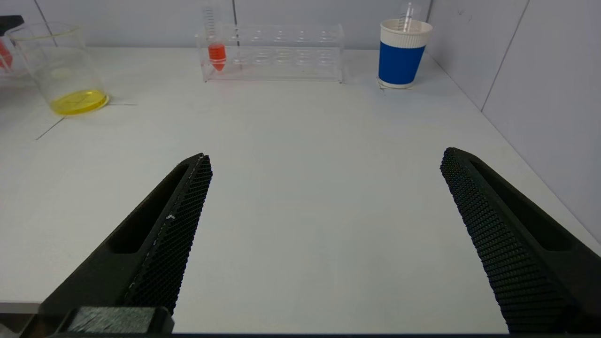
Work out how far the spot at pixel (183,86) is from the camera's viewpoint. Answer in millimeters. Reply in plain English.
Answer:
The spot at pixel (183,86) lies at roughly 502 millimeters from the camera.
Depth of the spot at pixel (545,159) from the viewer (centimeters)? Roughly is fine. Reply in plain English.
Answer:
The camera sees the spot at pixel (545,159) at a depth of 33 centimeters.
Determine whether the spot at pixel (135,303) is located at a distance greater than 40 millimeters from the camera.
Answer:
Yes.
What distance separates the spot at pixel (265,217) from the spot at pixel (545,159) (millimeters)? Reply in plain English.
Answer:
The distance of the spot at pixel (265,217) from the spot at pixel (545,159) is about 304 millimeters.
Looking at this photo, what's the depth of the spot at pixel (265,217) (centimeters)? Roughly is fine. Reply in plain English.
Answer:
The spot at pixel (265,217) lies at roughly 28 centimeters from the camera.
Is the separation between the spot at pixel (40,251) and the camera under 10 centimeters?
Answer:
No.
